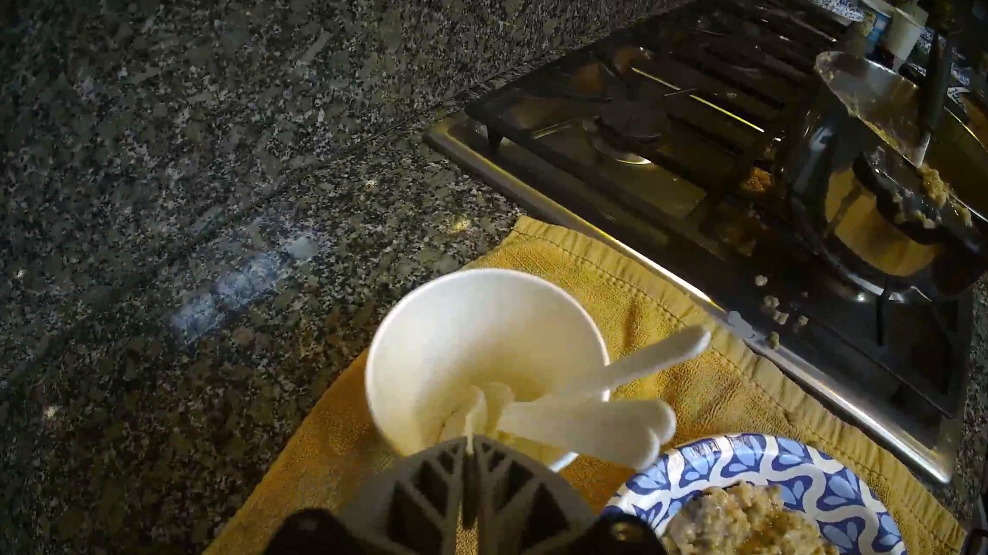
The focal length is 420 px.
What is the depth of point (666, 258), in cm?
30.0
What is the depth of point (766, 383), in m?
0.251
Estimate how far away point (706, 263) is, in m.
0.286
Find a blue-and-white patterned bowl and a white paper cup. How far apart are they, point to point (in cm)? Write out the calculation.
Blue-and-white patterned bowl: at (820, 487), depth: about 18.5 cm
White paper cup: at (483, 324), depth: about 18.1 cm
Difference in the image plane: about 19.1 cm
Depth difference = 18.5 - 18.1 = 0.4 cm
Distance = sqrt(difference in the image plane^2 + depth difference^2) = sqrt(19.1^2 + 0.4^2) = 19.1 cm
